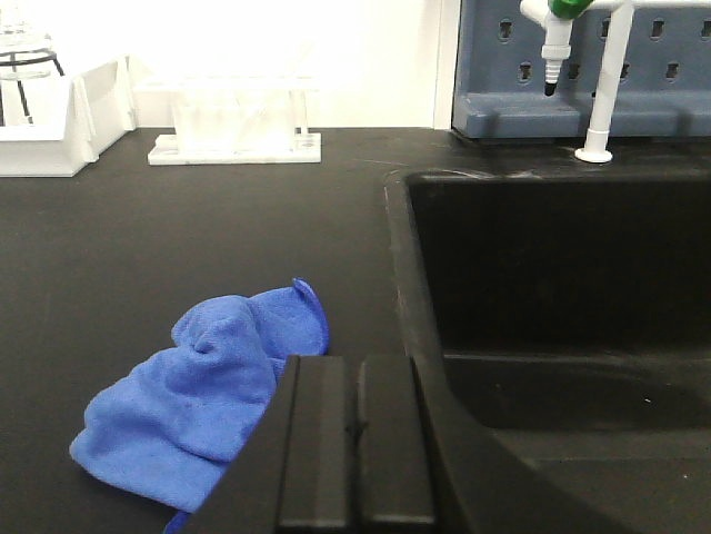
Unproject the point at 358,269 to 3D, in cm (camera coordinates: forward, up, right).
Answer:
(46.8, -1.8, 0.2)

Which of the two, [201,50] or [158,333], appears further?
[201,50]

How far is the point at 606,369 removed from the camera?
0.748m

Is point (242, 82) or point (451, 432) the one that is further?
point (242, 82)

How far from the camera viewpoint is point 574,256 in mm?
698

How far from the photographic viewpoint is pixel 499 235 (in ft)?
2.250

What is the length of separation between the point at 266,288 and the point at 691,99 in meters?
0.654

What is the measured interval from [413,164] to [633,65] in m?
0.347

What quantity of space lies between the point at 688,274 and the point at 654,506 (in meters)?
0.526

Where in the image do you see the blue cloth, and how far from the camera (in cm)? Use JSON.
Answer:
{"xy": [200, 401], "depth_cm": 30.1}

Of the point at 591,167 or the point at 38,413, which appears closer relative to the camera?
the point at 38,413

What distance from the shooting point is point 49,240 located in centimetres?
51.6

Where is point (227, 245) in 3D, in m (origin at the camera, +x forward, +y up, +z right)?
(0.509, 0.003, -0.119)

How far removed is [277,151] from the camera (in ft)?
2.324

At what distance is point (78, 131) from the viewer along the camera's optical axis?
0.659 metres

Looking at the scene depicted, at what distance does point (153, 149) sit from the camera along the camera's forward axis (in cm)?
70.8

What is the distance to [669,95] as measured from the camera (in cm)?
76.6

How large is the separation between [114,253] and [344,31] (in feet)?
1.516
